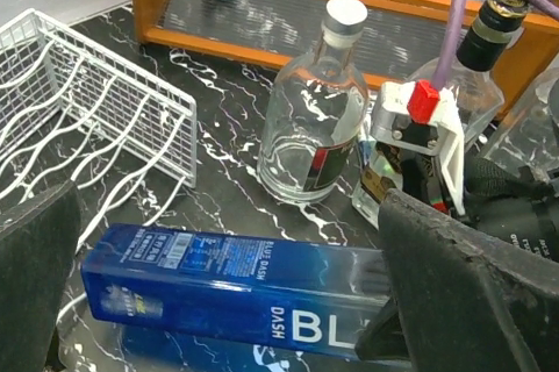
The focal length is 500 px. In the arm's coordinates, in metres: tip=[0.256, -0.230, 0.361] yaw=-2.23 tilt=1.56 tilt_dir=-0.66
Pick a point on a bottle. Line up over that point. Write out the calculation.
Bottle: at (320, 94)
Going straight down, the gripper lands: below the image
Gap right in the image ≈ 0.096 m
Gap up in the image ≈ 0.224 m
Image right, in the arm's axes = (cos(yaw), sin(yaw)) = (cos(-2.23), sin(-2.23)) = (-0.612, -0.790)
Image up, in the arm's axes = (-sin(yaw), cos(yaw)) = (0.790, -0.612)
Move = gap right × image right + gap up × image up = 0.096 × (-0.612, -0.790) + 0.224 × (0.790, -0.612) = (0.118, -0.213) m
Target = tip + move = (0.256, -0.230) + (0.118, -0.213) = (0.374, -0.443) m
Length of the move = √(0.118² + (-0.213)²) = 0.244 m
Already lined up (within 0.02 m)? 0.244 ≥ 0.02, so no
